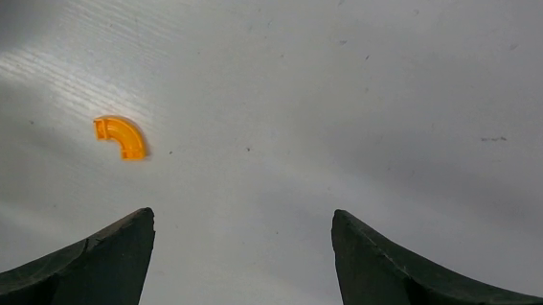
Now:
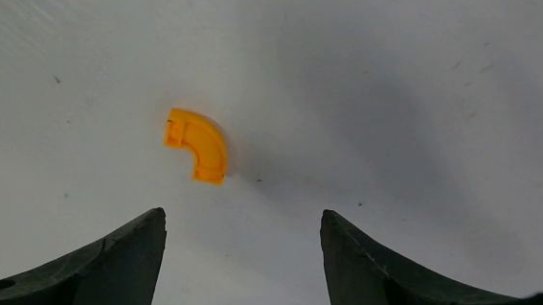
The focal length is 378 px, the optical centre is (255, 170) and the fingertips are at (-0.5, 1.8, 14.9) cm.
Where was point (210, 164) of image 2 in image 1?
[133, 147]
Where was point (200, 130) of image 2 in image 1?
[119, 126]
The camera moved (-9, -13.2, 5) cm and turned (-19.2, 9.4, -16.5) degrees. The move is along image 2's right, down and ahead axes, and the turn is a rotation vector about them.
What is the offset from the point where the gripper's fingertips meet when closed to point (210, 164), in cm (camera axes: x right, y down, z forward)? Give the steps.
In image 1: (133, 147)
Lens distortion: small
With the camera's turn undone = (133, 147) rotated by (19.2, -9.4, 16.5) degrees = (78, -45)
Parallax in y = -45 − 164 = -209 px
Pixels from centre = -45 − 170 = -215 px
Depth = (focal length × move down − pixels from centre × move ahead) ÷ parallax = (378 × (-13.2) − (-215) × 5) ÷ (-209) = (-4989.6 − (-1075)) ÷ (-209) = -3914.6 ÷ (-209) = 18.7 cm
Right of the camera = (x − centre x) × depth ÷ focal length = (210 − 255) × 18.7 ÷ 378 = -2.2 cm
Down from the camera = (y − centre y) × depth ÷ focal length = (164 − 170) × 18.7 ÷ 378 = -0.3 cm
From the fingertips = (right, down, depth) − fingertips = (-2.2, -0.3, 18.7) − (-0.5, 1.8, 14.9) = (-1.7, -2.1, 3.8) cm
Between the fingers? no
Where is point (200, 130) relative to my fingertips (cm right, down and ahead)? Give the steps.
In image 1: (119, 126)
Lens distortion: small
With the camera's turn undone = (119, 126) rotated by (19.2, -9.4, 16.5) degrees = (64, -79)
Parallax in y = -79 − 130 = -209 px
Pixels from centre = -79 − 170 = -249 px
Depth = (focal length × move down − pixels from centre × move ahead) ÷ parallax = (378 × (-13.2) − (-249) × 5) ÷ (-209) = (-4989.6 − (-1245)) ÷ (-209) = -3744.6 ÷ (-209) = 17.9 cm
Right of the camera = (x − centre x) × depth ÷ focal length = (200 − 255) × 17.9 ÷ 378 = -2.6 cm
Down from the camera = (y − centre y) × depth ÷ focal length = (130 − 170) × 17.9 ÷ 378 = -1.9 cm
From the fingertips = (right, down, depth) − fingertips = (-2.6, -1.9, 17.9) − (-0.5, 1.8, 14.9) = (-2.1, -3.7, 3.0) cm
Between the fingers? no
